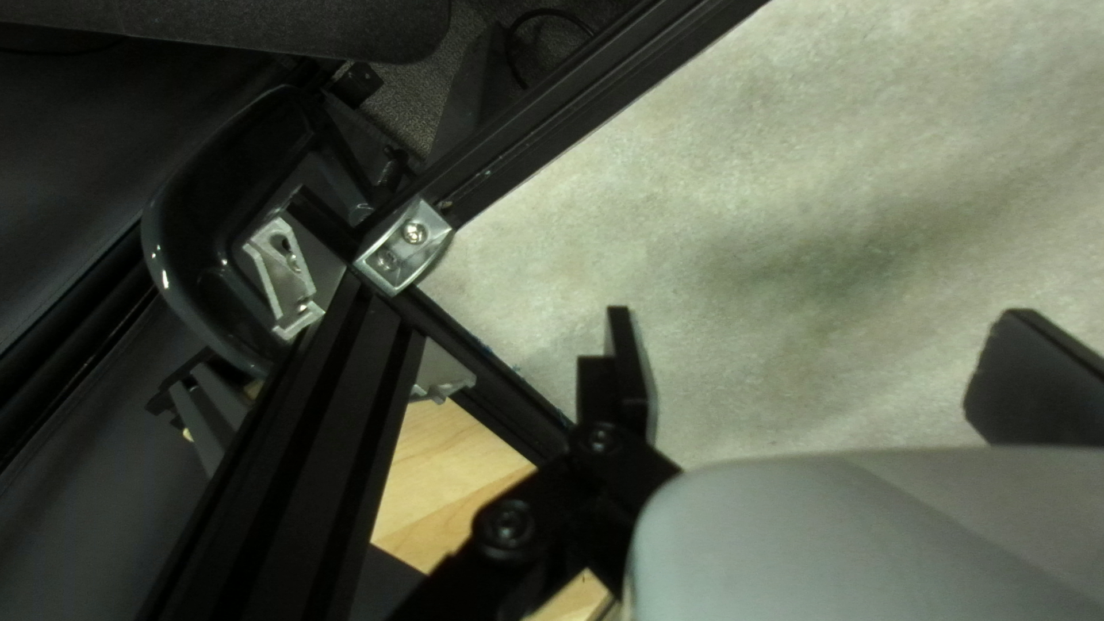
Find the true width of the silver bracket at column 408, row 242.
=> 2.3 centimetres.
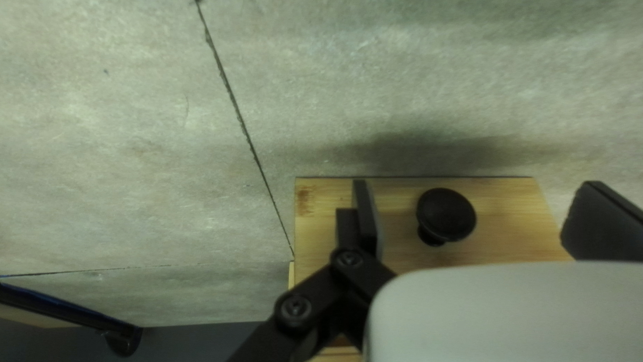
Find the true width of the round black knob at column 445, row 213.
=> 3.0 centimetres.
